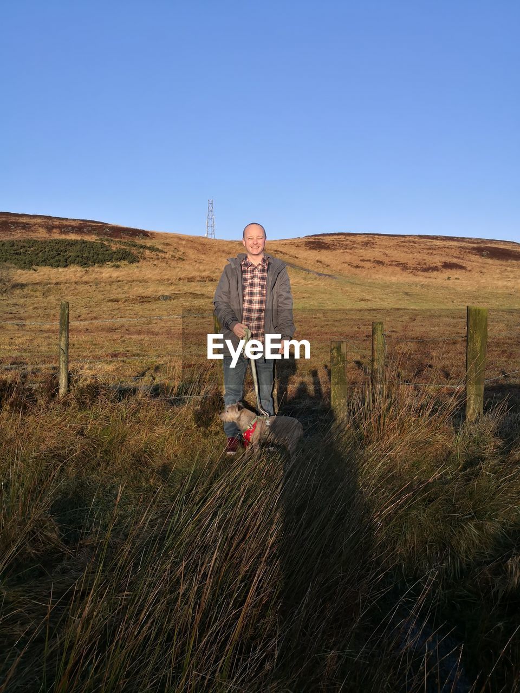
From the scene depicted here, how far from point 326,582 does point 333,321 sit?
19.2 m

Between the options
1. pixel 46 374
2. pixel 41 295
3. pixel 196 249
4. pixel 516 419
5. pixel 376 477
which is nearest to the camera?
pixel 376 477

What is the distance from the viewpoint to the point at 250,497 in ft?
9.26

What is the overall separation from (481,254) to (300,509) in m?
63.5

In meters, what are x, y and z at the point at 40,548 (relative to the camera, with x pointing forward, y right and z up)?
(2.81, -1.08, -0.99)

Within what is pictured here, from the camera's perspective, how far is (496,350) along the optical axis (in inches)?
562

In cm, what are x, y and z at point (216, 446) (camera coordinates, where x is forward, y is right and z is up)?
(446, -34, -78)

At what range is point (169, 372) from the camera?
27.0 feet

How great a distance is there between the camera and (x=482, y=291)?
38.2 metres

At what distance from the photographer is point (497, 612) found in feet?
9.00

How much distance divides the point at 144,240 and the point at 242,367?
50631 millimetres

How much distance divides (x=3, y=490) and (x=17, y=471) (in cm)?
32

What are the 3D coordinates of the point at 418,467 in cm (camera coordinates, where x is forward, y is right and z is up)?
(390, 108, -83)

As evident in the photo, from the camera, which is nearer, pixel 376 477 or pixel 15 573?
pixel 15 573

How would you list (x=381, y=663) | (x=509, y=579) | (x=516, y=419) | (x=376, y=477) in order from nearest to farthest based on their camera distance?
(x=381, y=663) → (x=509, y=579) → (x=376, y=477) → (x=516, y=419)

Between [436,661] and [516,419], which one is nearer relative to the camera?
[436,661]

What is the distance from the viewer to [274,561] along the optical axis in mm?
2441

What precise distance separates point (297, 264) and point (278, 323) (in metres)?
42.4

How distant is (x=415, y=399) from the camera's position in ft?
15.5

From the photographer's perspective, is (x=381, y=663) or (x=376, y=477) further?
(x=376, y=477)

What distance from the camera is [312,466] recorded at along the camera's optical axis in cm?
332

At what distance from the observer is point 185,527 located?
2514 mm

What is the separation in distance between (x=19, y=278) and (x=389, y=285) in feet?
78.4
